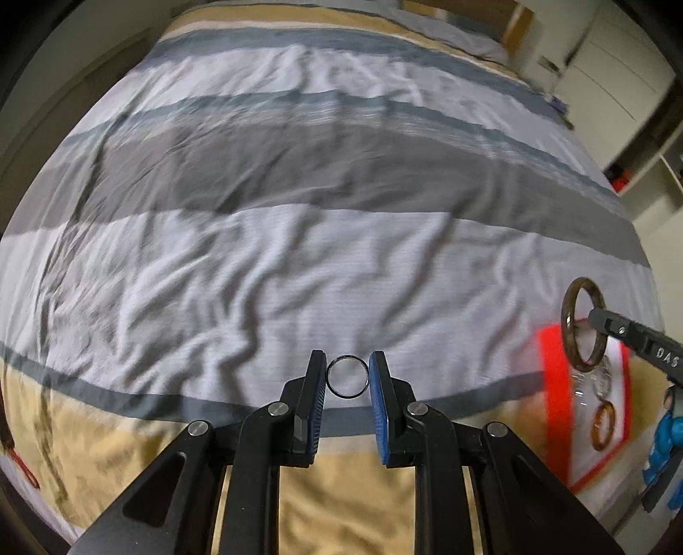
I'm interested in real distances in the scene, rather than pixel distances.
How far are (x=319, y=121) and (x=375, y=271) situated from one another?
0.776 feet

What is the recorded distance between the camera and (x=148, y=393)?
0.157 metres

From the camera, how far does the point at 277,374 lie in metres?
0.189

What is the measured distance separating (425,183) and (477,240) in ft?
0.294

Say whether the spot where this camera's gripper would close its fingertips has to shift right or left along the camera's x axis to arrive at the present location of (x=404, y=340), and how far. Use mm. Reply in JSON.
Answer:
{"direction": "right", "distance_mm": 48}

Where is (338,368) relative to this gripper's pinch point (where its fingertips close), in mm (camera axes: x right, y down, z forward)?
(-7, 26, 68)

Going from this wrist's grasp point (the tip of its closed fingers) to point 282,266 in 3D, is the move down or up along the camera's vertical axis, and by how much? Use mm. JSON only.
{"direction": "up", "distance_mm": 55}

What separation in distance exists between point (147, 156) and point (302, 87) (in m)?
0.269

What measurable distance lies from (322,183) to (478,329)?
0.213 metres

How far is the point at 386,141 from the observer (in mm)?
305

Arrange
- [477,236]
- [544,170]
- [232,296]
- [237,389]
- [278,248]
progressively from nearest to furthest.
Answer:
[237,389]
[232,296]
[278,248]
[477,236]
[544,170]

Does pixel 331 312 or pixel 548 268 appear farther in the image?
pixel 548 268

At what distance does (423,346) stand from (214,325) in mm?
172

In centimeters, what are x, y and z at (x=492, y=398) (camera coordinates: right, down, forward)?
(13.1, 9.8, 19.8)

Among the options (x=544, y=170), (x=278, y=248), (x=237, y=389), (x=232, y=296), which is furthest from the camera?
(x=544, y=170)

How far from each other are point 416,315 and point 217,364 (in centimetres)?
16.8

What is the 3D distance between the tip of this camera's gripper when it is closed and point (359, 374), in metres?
0.077

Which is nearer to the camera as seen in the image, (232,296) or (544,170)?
(232,296)

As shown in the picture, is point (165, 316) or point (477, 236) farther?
point (477, 236)

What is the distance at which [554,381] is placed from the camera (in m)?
0.204

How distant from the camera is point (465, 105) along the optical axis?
42.4 centimetres

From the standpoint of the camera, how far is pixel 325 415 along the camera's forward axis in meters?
0.184

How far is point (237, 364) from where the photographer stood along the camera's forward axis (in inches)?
7.27

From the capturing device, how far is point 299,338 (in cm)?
20.1

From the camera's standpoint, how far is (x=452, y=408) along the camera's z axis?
195 mm

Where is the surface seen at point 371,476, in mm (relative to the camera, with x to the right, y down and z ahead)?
(18, 141, 164)

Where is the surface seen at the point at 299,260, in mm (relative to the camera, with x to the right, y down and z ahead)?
(-41, -26, 221)
